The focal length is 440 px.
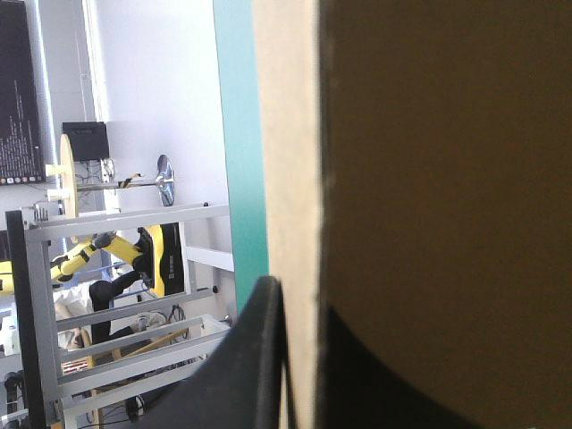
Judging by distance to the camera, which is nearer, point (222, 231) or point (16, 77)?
point (222, 231)

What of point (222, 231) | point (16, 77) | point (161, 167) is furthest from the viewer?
point (16, 77)

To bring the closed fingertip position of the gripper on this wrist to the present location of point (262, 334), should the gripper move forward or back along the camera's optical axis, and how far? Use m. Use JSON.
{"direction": "back", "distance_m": 0.034}

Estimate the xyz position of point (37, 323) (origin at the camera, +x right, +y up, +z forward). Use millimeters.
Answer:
(-749, -399, 1364)

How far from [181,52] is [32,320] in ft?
5.40

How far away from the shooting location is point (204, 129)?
234.0 centimetres

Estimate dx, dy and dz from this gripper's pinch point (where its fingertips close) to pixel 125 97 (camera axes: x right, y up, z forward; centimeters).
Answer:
(-118.4, 74.7, 323.2)

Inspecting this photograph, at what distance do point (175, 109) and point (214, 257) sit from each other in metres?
0.94

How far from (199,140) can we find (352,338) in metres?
2.37

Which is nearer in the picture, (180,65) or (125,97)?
(180,65)

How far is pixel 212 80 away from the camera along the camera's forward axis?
221.8 centimetres

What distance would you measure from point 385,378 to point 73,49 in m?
4.32

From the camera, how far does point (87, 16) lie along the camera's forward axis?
391.4 cm

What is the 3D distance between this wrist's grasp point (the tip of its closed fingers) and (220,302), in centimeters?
239.0

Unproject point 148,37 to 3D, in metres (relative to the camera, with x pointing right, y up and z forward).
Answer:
(-0.851, 0.993, 2.837)

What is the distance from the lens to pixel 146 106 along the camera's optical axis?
3008 mm

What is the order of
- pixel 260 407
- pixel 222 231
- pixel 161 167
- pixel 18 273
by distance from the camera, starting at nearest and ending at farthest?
1. pixel 260 407
2. pixel 18 273
3. pixel 222 231
4. pixel 161 167

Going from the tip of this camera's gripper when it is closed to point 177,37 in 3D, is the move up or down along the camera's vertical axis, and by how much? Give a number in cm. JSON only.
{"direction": "up", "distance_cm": 90.2}

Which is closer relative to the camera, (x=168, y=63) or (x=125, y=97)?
(x=168, y=63)

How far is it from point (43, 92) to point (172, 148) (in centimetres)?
166.7

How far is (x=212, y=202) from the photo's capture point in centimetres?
234.0

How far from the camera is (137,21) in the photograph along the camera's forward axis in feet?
9.76

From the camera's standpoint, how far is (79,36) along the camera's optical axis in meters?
3.83

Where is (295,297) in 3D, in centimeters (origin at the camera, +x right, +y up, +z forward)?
(0.3, -2.5, 10.4)

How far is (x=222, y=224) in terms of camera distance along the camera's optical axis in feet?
7.51

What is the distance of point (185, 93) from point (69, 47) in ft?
6.33

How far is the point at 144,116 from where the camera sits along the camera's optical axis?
3057 mm
